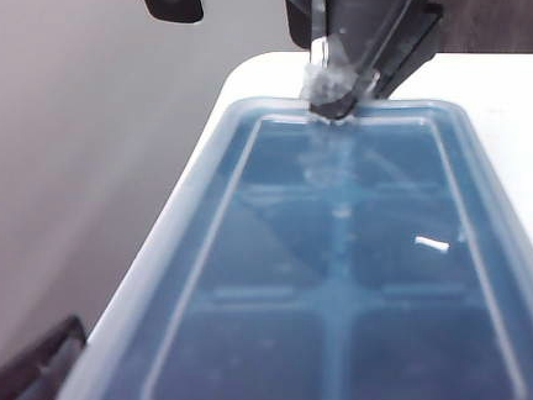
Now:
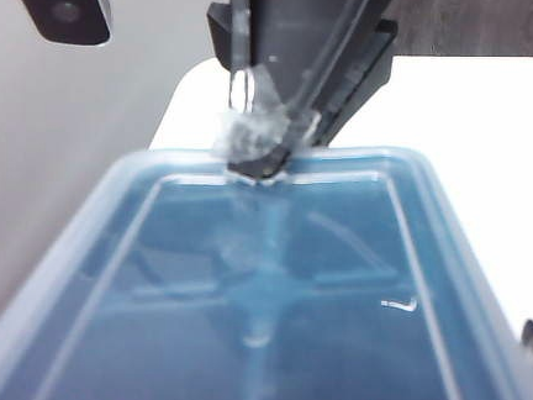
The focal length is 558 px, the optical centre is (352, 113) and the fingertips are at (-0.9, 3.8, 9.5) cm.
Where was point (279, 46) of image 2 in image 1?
[348, 21]
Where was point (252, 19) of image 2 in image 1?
out of view
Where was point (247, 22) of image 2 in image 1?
[323, 2]
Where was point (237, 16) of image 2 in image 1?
out of view
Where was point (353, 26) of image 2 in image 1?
[407, 6]
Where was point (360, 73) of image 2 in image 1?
[411, 46]
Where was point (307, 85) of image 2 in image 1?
[370, 51]
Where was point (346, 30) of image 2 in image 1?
[401, 8]
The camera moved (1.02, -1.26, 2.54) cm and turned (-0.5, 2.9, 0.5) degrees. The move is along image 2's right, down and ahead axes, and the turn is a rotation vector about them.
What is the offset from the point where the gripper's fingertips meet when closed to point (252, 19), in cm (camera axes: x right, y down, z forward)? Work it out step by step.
In image 1: out of view, so can't triangulate
Depth ≈ 14.9 cm
Right of the camera = (x − centre x) × depth / focal length = (252 − 352) × 14.9 / 558 = -2.7 cm
Down from the camera = (y − centre y) × depth / focal length = (19 − 113) × 14.9 / 558 = -2.5 cm
From the fingertips = (right, down, depth) − fingertips = (-2.7, -2.5, 14.9) − (-0.9, 3.8, 9.5) = (-1.8, -6.3, 5.4) cm
Would closing now pinch that exact spot? no
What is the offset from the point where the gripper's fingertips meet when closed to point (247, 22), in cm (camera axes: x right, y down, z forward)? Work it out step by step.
In image 1: (323, 2)
Lens distortion: small
Without the rotation = (323, 2) rotated by (0.5, -2.9, -0.5) degrees = (294, -3)
Shift in x = 294 − 247 = 47 px
Pixels from centre = 294 − 352 = -58 px
Depth = (focal length × move right − pixels from centre × move ahead) / shift = (558 × 1.02 − (-58) × 2.54) / 47 = (569.16 − (-147.32)) / 47 = 716.48 / 47 = 15.2 cm
Right of the camera = (x − centre x) × depth / focal length = (247 − 352) × 15.2 / 558 = -2.9 cm
Down from the camera = (y − centre y) × depth / focal length = (22 − 113) × 15.2 / 558 = -2.5 cm
From the fingertips = (right, down, depth) − fingertips = (-2.9, -2.5, 15.2) − (-0.9, 3.8, 9.5) = (-2.0, -6.3, 5.7) cm
Would closing now pinch that exact spot? no
